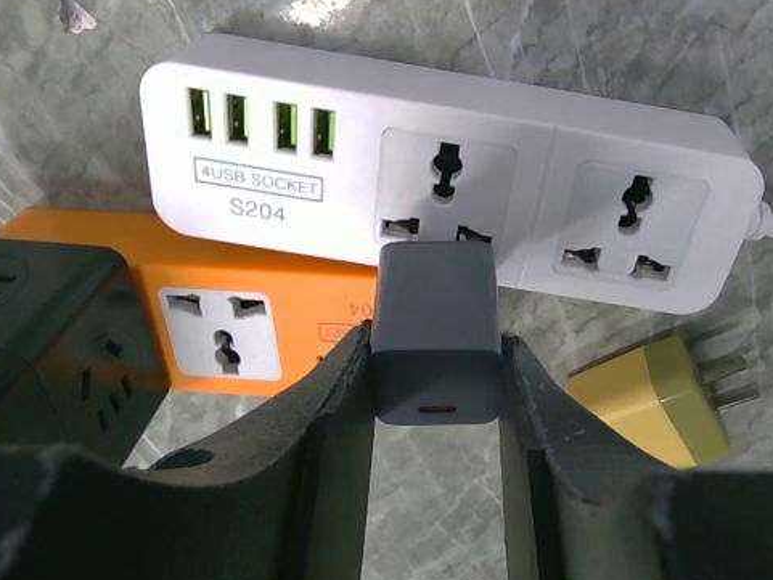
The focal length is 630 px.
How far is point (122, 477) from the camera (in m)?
0.04
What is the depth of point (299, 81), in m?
0.15
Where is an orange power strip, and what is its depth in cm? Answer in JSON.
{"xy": [319, 298], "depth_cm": 18.2}
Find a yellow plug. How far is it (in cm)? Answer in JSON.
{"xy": [648, 391], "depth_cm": 20.3}
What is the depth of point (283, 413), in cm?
9.4
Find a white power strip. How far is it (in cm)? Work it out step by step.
Position in the image: (283, 147)
Opposite edges: (144, 124), (749, 225)
Apparent size = √((749 − 144)² + (225 − 124)²) = 613 px
Real size ≈ 15.8 cm
Depth = focal length × real size ÷ apparent size = 630 × 15.8 ÷ 613 = 16.2 cm
